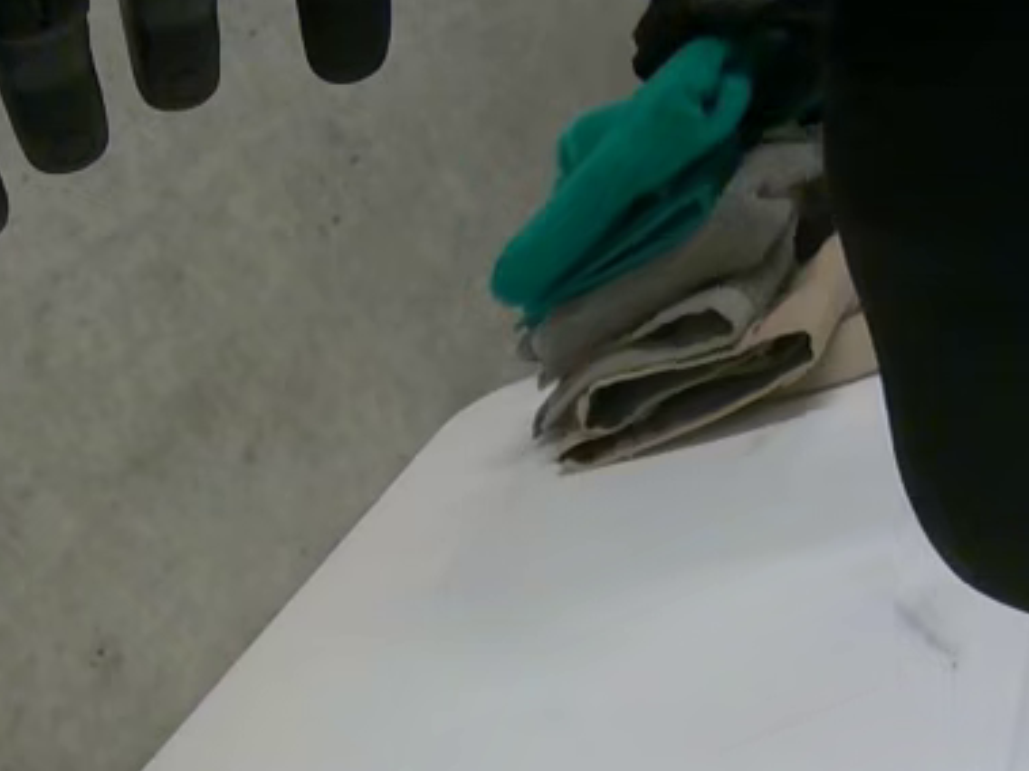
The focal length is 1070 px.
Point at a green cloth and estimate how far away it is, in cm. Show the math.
Location: (647, 161)
Endpoints: (492, 276), (751, 96)
Span in the image = √((751 - 492)² + (276 - 96)²) = 315 px
Actual span ≈ 19.3 cm
Depth = focal length × actual span / span in the image = 1070 × 19.3 / 315 = 65.6 cm
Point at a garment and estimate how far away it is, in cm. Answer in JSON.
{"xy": [756, 215], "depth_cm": 56.3}
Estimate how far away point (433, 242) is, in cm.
104.9
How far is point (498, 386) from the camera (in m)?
1.071
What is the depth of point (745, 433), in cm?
60.5
